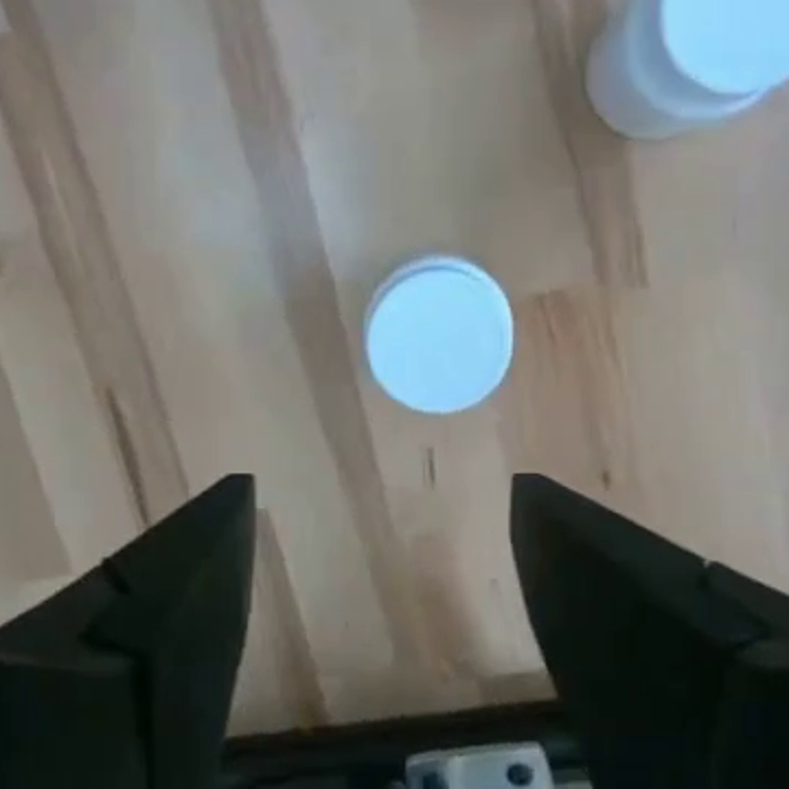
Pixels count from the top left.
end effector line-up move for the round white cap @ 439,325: 1.6 centimetres right and 1.0 centimetres up
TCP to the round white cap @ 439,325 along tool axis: 7.1 centimetres
